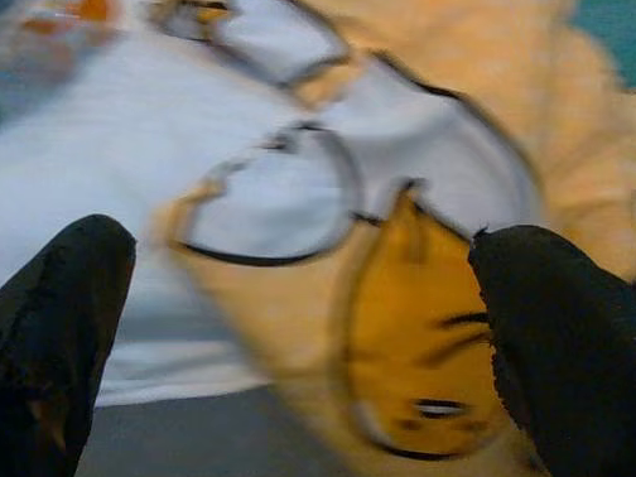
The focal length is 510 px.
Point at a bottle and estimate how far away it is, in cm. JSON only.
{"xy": [38, 47], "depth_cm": 38.1}
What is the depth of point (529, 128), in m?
0.264
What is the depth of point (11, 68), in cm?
37.4
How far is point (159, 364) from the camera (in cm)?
30.3
